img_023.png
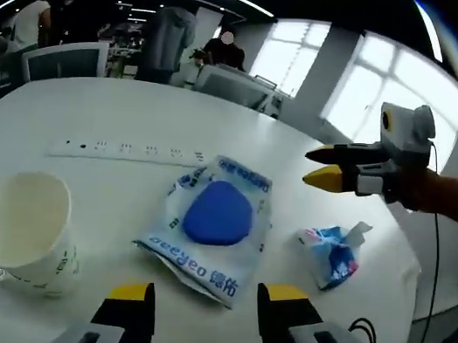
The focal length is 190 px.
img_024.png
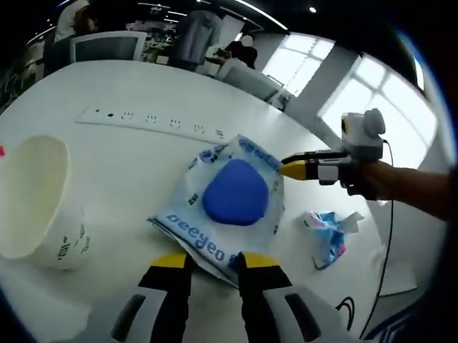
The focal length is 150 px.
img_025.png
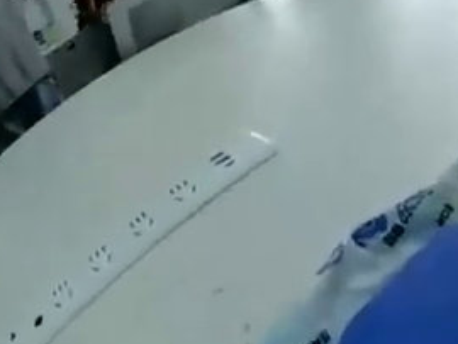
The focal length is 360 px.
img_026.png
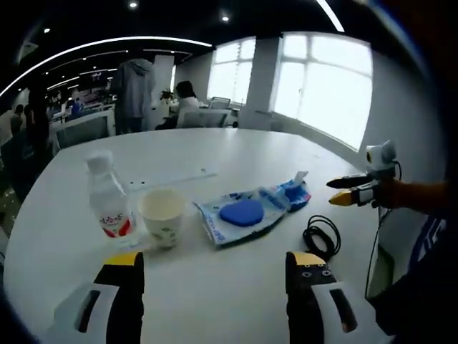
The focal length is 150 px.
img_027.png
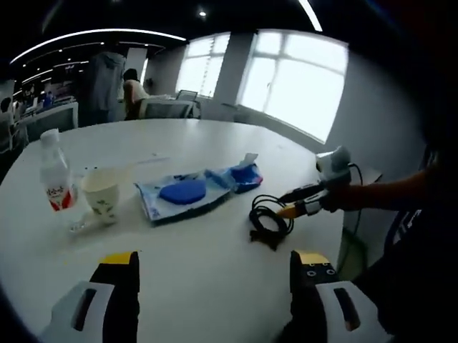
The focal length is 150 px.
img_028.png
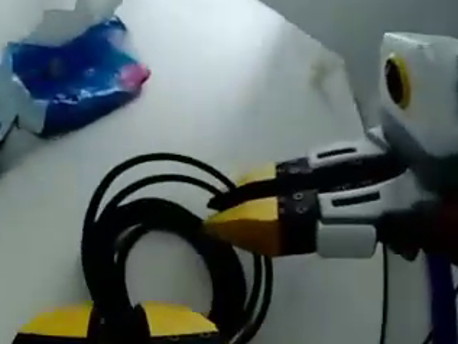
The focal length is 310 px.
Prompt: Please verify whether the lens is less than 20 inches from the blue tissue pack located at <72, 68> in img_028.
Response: Yes

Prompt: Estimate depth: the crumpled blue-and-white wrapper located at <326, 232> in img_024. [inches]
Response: I'd estimate 7.3 inches.

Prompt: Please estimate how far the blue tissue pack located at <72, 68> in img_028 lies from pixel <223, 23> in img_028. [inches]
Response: Close to 14.4 inches.

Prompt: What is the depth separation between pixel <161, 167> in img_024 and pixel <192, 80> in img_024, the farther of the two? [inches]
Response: Depth difference is 9.9 inches.

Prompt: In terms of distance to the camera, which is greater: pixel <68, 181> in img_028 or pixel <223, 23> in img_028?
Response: Pixel <223, 23> in img_028, I'd say.

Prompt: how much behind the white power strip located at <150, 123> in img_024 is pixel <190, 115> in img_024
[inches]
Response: 2.1 inches farther.

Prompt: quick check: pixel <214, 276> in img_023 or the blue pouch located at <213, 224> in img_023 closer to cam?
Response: Going with pixel <214, 276> in img_023.

